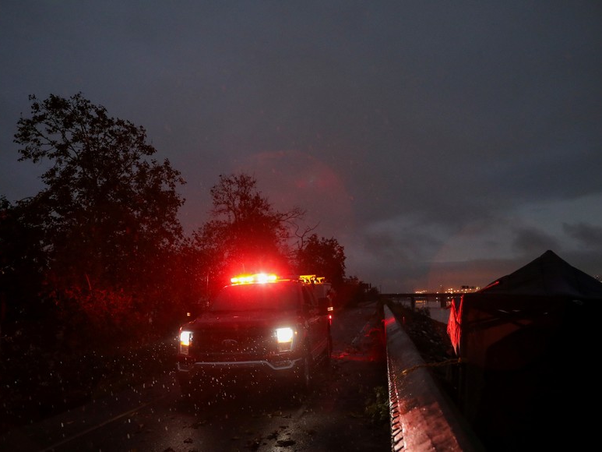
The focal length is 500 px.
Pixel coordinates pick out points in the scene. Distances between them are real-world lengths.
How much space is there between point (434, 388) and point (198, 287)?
1669 cm

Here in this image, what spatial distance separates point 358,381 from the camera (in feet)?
33.2

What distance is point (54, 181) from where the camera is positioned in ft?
58.6

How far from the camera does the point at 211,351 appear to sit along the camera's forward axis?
8189 millimetres

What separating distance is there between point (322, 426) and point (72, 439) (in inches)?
127

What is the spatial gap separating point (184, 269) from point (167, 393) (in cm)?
1063

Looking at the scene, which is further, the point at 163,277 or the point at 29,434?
the point at 163,277

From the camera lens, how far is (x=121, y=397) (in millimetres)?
9337

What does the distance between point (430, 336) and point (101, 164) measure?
1282cm

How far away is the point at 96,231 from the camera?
16.8 meters

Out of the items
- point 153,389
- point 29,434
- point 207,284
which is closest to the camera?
point 29,434

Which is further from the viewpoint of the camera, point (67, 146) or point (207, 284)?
point (207, 284)

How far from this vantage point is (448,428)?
11.1 feet

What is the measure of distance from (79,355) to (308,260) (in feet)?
165

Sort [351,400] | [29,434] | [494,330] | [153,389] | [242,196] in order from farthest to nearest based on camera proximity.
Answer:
[242,196], [153,389], [351,400], [29,434], [494,330]

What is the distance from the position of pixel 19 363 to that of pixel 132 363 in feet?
13.2

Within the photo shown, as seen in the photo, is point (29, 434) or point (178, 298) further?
point (178, 298)

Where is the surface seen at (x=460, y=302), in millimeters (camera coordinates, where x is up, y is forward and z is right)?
(-833, 5491, 1731)

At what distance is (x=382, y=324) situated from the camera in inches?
913

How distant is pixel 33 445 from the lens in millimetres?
6219

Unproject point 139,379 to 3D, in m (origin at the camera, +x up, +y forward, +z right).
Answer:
(-3.55, 11.58, -3.74)

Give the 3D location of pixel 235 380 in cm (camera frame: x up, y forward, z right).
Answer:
(-247, 800, -104)

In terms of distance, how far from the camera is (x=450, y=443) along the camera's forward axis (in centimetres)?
308
